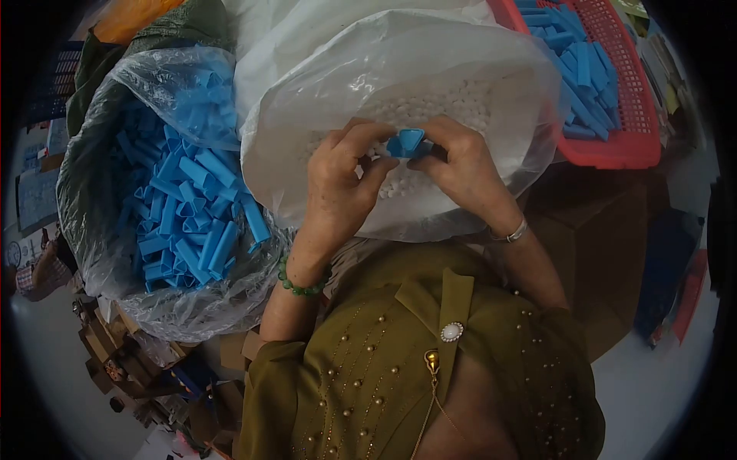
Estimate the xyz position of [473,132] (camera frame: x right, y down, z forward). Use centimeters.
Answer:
(10.2, -10.1, 19.3)

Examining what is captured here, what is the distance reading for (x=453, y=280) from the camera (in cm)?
22.9

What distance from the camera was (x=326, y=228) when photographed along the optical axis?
0.662ft

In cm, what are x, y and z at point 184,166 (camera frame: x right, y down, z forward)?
(-29.8, -11.7, 28.9)

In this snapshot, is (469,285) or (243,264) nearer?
(469,285)

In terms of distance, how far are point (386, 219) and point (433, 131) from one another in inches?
5.38

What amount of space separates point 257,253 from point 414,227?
26.5 cm

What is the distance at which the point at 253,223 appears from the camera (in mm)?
347

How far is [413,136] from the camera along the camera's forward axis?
208mm

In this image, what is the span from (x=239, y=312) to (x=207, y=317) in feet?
0.266

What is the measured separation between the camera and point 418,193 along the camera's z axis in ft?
1.001

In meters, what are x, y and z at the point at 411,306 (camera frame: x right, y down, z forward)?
(0.043, 0.065, 0.213)

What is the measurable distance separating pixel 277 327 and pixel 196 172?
260 mm

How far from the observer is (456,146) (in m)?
0.193

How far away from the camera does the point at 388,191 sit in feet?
1.032

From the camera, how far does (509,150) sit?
0.250m

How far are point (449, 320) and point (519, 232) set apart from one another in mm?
120

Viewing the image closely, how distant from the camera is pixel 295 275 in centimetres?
23.1

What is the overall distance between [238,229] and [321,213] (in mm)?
231
